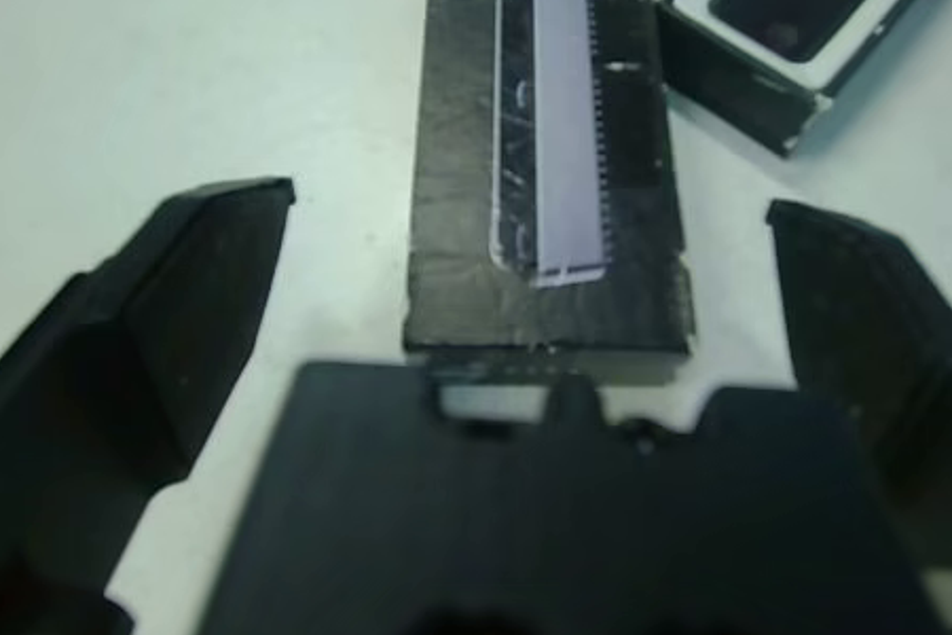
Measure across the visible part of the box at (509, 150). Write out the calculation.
True size ≈ 5.2 cm
Edges: (417, 147), (671, 158)
Size in pixels = √((671 − 417)² + (158 − 147)²) = 254 px
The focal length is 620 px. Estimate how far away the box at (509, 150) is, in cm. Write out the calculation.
Distance from the camera = focal length × true size ÷ size in pixels = 620 × 5.2 ÷ 254 = 12.7 cm
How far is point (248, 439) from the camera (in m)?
0.127
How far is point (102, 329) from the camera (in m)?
0.067
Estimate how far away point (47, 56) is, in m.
0.162
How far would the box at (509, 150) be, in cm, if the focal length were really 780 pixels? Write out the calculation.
Distance from the camera = focal length × true size ÷ size in pixels = 780 × 5.2 ÷ 254 = 16.0 cm
